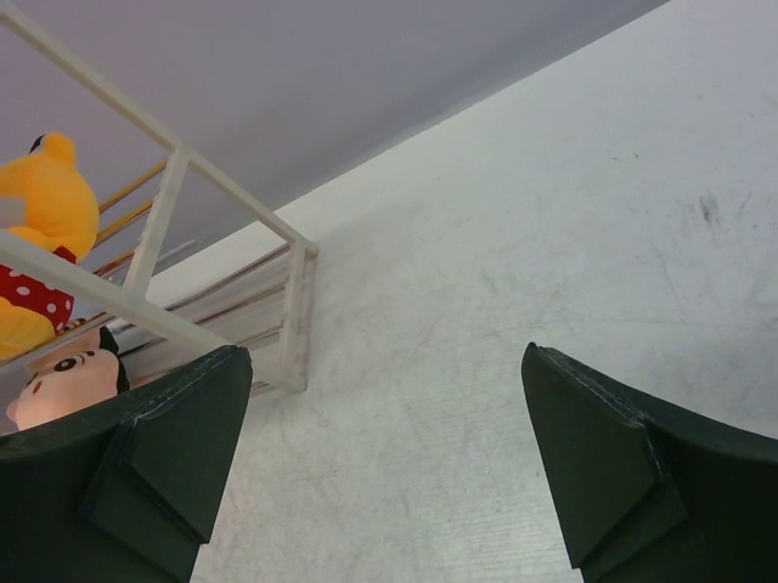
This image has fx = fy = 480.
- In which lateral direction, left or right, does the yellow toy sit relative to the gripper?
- Left.
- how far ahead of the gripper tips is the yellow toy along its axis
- 224 millimetres.
